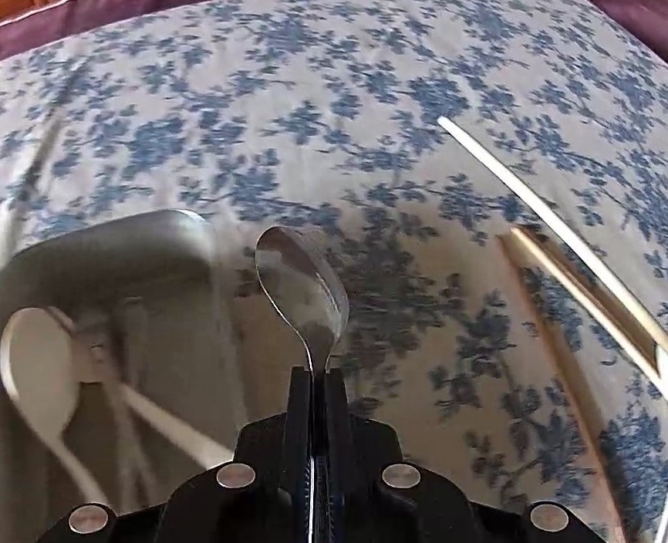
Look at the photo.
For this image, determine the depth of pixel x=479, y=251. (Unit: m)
From the viewpoint of this photo, pixel x=479, y=251 is 0.278 m away.
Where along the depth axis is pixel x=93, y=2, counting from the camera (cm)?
In this image, the depth of pixel x=93, y=2 is roughly 82.7 cm.
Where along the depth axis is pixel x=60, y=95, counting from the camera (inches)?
The camera is separated from pixel x=60, y=95 by 15.5 in.
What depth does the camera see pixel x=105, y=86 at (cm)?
Pixel x=105, y=86 sits 40.0 cm from the camera.
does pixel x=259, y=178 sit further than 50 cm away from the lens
No.
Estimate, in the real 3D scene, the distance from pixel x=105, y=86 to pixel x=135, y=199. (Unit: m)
Taking depth into account, pixel x=105, y=86 and pixel x=135, y=199 are 0.182 m apart.
